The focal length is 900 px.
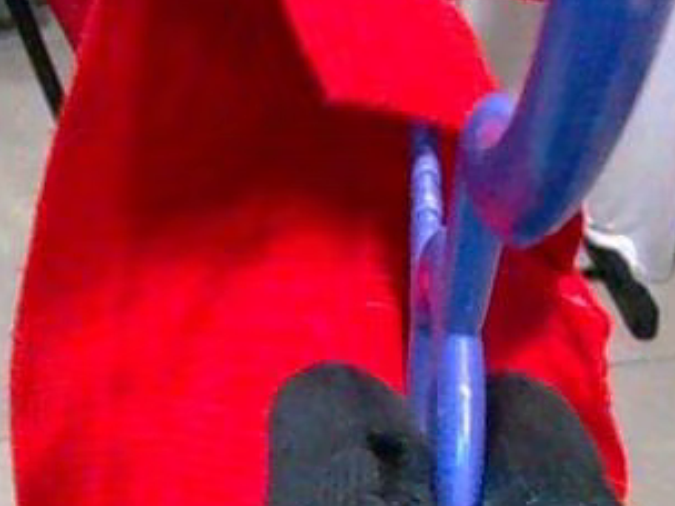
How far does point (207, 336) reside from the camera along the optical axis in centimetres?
17.1

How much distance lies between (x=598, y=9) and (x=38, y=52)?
1023 mm

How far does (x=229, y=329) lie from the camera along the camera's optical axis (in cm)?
17.2

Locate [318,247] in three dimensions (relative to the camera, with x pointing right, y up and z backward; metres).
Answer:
(-0.003, 0.001, -0.178)

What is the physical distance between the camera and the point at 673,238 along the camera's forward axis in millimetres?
1133

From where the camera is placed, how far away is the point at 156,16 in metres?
0.149

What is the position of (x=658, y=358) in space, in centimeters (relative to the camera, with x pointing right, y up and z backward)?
(40.5, -13.4, -109.3)

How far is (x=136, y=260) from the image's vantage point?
0.548 feet

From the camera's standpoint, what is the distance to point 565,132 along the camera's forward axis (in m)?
0.062

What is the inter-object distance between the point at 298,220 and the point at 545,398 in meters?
0.101

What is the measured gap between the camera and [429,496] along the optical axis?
0.070 metres

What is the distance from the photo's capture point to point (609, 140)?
62 mm

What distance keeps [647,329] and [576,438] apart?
3.597ft

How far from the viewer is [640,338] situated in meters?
1.117

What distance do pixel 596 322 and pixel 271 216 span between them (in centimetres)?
6.6

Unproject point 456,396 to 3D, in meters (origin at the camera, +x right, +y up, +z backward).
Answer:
(0.011, -0.013, -0.080)
